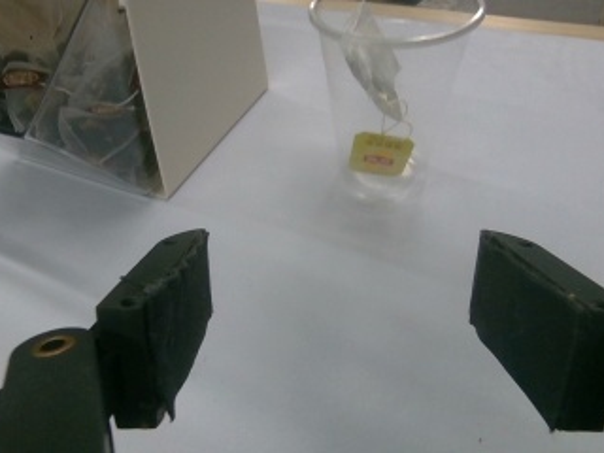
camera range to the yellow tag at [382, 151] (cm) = 19.6
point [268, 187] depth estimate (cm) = 23.8
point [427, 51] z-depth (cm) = 15.3
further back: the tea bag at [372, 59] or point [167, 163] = point [167, 163]
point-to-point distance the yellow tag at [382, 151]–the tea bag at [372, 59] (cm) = 4.9
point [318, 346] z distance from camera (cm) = 17.5
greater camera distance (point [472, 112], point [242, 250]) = point [472, 112]
